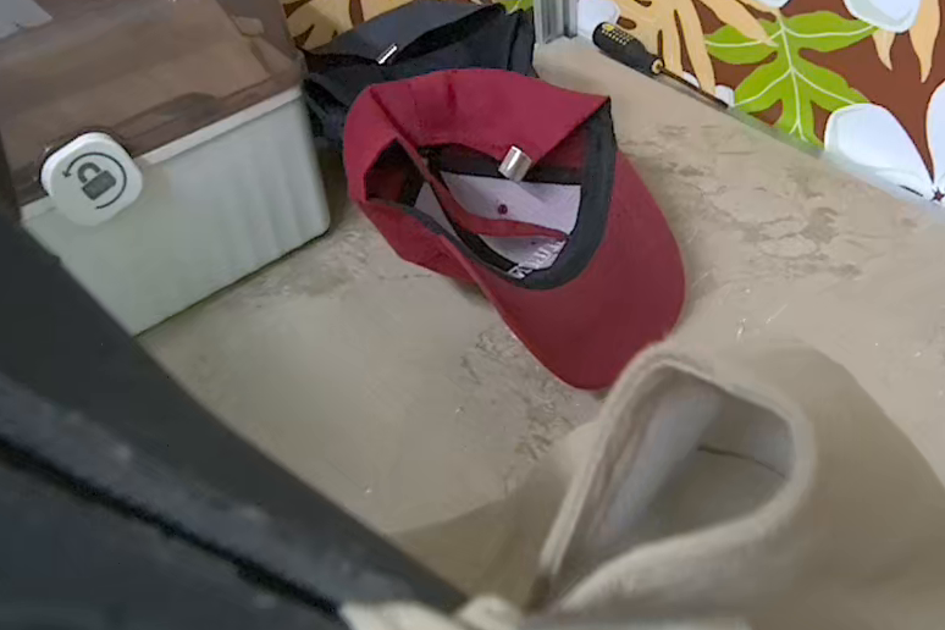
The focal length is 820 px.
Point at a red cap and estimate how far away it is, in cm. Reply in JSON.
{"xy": [498, 189], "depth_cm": 61.9}
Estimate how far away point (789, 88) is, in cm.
78.4
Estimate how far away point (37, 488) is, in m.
0.064
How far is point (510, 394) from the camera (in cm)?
55.1
